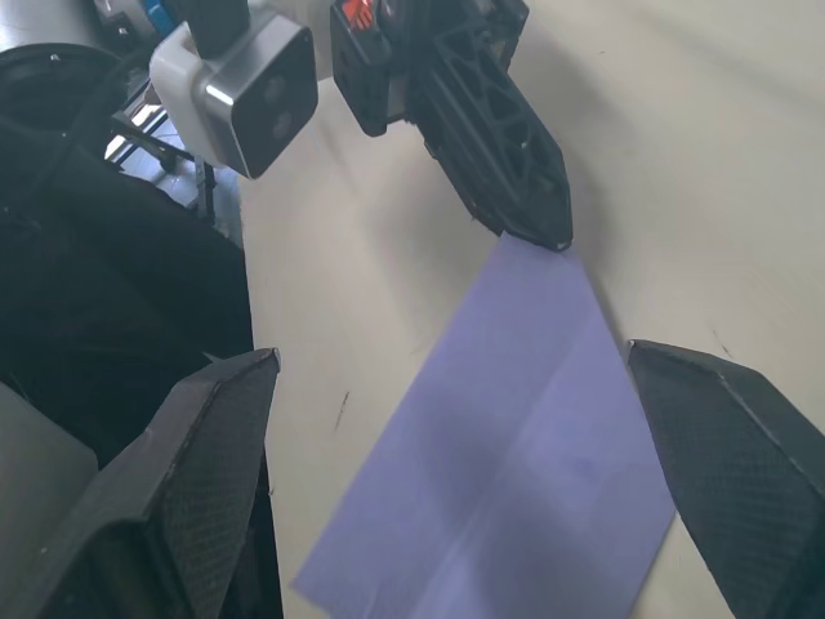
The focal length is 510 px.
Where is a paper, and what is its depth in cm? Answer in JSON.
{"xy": [508, 495], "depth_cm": 13.8}
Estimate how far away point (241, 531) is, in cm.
8.0
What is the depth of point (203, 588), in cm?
6.5
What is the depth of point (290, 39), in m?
0.146
